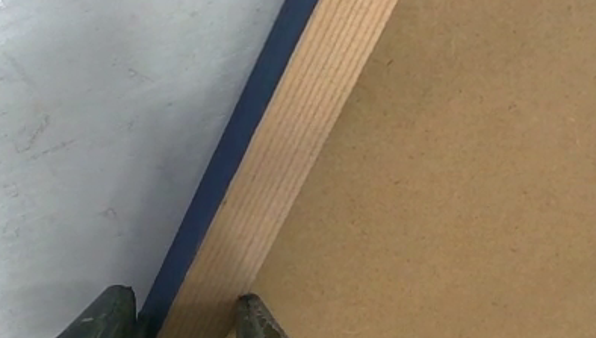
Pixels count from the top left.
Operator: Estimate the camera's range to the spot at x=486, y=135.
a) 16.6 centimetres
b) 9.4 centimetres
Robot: a)
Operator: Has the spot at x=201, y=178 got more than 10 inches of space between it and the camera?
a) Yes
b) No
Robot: b)
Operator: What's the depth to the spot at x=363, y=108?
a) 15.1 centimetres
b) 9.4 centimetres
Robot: a)
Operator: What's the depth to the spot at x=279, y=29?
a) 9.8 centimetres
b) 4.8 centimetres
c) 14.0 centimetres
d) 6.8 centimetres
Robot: c)
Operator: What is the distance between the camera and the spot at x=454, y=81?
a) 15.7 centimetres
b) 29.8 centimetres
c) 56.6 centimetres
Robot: a)
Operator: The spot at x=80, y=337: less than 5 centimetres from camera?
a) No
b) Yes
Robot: a)
